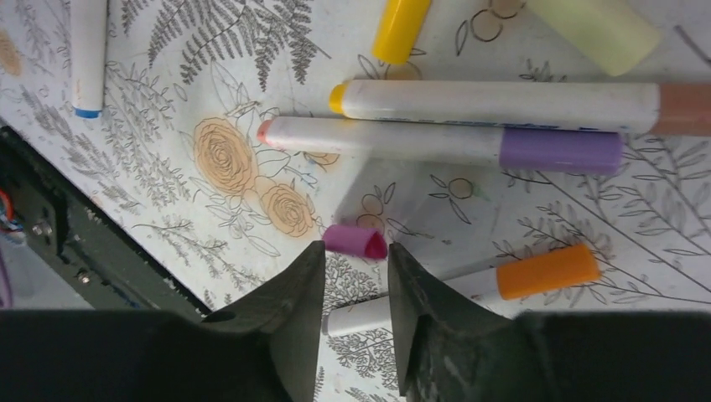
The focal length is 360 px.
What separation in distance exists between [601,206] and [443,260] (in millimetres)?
57

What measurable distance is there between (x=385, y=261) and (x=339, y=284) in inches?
1.22

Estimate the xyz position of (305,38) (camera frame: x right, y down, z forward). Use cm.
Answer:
(-1.9, -6.1, 13.1)

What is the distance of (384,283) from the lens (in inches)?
6.41

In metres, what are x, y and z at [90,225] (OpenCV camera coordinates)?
(-0.197, 0.015, 0.265)

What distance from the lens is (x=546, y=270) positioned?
0.393 feet

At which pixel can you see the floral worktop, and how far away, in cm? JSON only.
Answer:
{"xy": [210, 75], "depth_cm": 15.8}

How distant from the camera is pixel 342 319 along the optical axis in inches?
6.81

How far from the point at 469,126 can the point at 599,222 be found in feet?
0.166

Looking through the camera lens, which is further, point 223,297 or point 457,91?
point 223,297

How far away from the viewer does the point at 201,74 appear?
16.0 cm

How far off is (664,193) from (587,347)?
0.320ft

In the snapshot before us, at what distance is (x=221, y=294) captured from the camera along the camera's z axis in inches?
8.89

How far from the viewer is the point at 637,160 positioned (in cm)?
10.2

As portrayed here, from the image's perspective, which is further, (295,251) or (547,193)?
(295,251)

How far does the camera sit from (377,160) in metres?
0.139

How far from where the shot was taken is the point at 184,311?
257mm

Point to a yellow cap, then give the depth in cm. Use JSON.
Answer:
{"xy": [402, 28], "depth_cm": 10.8}

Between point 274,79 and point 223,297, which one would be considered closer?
point 274,79
